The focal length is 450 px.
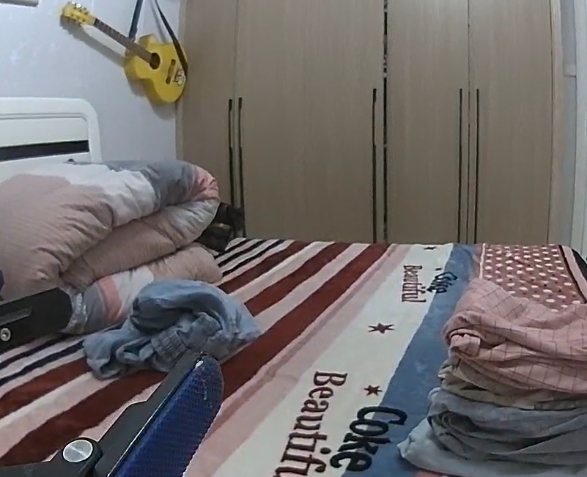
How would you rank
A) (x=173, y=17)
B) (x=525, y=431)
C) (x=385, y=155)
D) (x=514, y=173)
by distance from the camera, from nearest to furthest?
1. (x=525, y=431)
2. (x=514, y=173)
3. (x=385, y=155)
4. (x=173, y=17)

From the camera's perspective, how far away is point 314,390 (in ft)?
2.069

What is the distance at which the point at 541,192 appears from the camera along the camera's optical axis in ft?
6.220

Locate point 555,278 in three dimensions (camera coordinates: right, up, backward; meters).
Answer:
(0.633, -0.102, -0.967)

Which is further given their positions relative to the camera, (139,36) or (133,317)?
(139,36)

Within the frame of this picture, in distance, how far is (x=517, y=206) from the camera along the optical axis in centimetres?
195.9

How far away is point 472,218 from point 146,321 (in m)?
1.746

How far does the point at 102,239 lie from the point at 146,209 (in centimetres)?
13.6

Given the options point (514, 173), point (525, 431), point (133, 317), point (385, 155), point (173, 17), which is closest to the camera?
point (525, 431)

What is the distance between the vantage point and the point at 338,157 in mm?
2253

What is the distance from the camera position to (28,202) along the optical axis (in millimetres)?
910

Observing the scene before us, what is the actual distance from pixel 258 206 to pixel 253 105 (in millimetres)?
553

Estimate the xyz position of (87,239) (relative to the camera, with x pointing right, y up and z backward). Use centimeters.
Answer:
(-45.0, -0.5, -90.3)

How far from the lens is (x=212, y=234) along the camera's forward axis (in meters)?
1.534

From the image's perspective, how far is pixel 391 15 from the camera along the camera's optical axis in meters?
1.995

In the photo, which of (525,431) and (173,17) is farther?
(173,17)

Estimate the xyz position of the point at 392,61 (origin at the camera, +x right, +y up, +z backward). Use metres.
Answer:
(0.453, 0.864, -2.045)

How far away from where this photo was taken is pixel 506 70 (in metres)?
1.839

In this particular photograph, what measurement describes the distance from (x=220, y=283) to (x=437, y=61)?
4.935 feet

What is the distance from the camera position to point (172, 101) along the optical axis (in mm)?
2480

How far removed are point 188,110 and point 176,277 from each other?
1.724 meters

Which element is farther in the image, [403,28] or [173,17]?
[173,17]

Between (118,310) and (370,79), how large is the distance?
166.8cm
